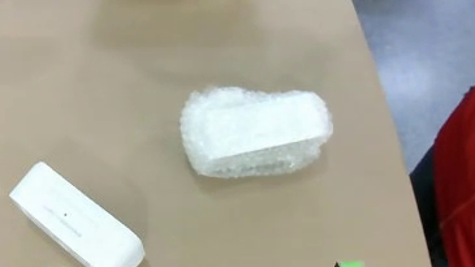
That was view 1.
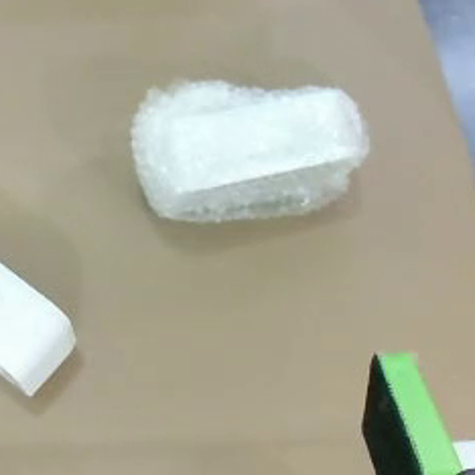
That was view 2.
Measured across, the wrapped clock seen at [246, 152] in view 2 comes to 0.089 m.
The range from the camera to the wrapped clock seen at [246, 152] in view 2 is 0.462 m.
